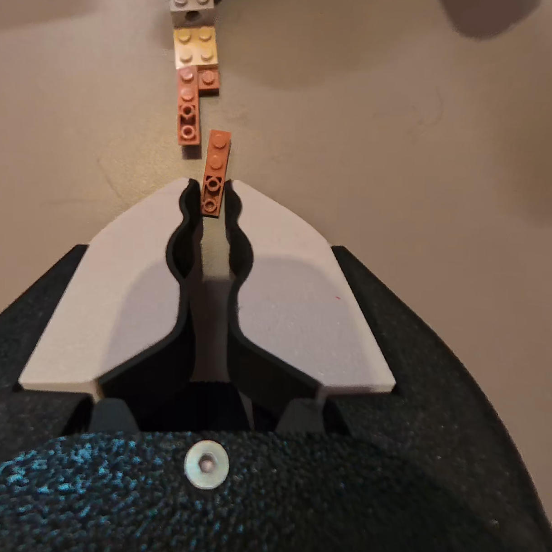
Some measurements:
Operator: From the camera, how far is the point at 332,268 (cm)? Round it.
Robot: 9 cm.
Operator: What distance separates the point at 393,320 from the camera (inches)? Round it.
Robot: 3 in.
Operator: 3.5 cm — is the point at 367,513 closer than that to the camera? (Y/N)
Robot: N.
